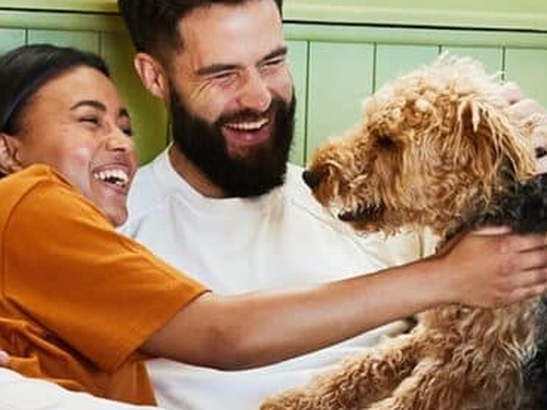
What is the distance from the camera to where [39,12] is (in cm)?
317

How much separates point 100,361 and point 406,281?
437 mm

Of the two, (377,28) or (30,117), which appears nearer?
(30,117)

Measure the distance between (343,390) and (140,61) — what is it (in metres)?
0.70

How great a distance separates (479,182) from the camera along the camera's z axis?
2610mm

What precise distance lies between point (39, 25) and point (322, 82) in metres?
0.53

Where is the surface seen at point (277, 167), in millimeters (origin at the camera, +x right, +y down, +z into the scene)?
(7, -61, 3003)

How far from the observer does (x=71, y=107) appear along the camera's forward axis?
111 inches

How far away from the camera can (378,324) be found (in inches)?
99.6

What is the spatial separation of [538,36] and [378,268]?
77cm

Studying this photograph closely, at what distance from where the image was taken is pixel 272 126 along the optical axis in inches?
118

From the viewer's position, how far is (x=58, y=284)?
96.3 inches

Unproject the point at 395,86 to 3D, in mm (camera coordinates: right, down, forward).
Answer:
(183, -178, 2737)

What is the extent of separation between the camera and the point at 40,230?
2462mm

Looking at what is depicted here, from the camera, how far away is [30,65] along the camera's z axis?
9.45ft

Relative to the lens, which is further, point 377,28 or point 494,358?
point 377,28

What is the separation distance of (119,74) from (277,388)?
72 centimetres

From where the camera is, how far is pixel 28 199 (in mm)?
2494

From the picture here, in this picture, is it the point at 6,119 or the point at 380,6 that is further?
the point at 380,6

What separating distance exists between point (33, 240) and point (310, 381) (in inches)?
21.8

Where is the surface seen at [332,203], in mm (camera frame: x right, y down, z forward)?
(88, -2, 2697)
